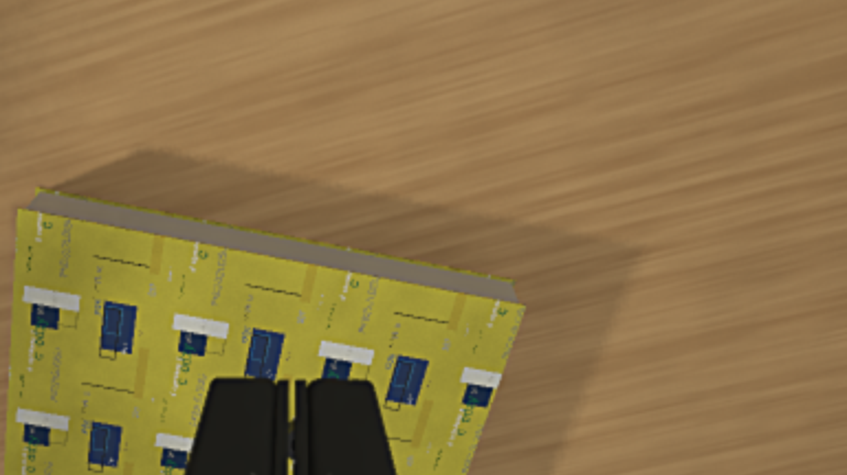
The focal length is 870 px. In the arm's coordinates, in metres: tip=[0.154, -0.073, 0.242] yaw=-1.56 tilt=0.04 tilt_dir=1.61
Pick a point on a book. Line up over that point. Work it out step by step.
Book: at (234, 306)
Where the gripper would land: (321, 42)
Offset right in the picture: about -0.035 m
Offset up in the picture: about -0.111 m
Picture right, in the arm's axes = (cos(yaw), sin(yaw)) = (cos(-1.56), sin(-1.56)) = (0.011, -1.000)
Picture up, in the arm's axes = (-sin(yaw), cos(yaw)) = (1.000, 0.011)
Move = offset right * picture right + offset up * picture up = -0.035 * (0.011, -1.000) + (-0.111) * (1.000, 0.011) = (-0.111, 0.034) m
Goal = tip + move = (0.154, -0.073) + (-0.111, 0.034) = (0.043, -0.039) m
Distance to move = sqrt((-0.111)^2 + 0.034^2) = 0.116 m
Already lined up (within 0.02 m)? 0.116 >= 0.02, so no
